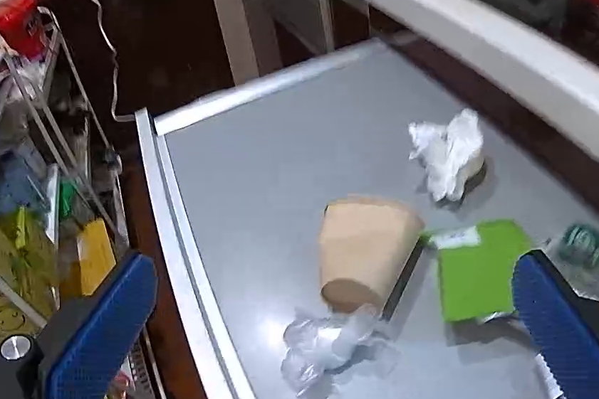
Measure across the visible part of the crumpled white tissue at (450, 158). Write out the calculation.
True span: about 6.2 cm
Opposite edges: (422, 166), (483, 149)
Span in the image = sqrt((483 - 422)^2 + (166 - 149)^2) = 63 px
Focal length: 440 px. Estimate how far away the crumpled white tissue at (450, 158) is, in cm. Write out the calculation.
Depth = focal length * true span / span in the image = 440 * 6.2 / 63 = 43.3 cm
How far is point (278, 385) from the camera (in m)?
0.29
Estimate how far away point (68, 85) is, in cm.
112.6
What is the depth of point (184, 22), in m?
1.40
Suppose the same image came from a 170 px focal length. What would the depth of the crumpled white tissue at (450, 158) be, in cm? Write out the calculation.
Depth = focal length * true span / span in the image = 170 * 6.2 / 63 = 16.7 cm
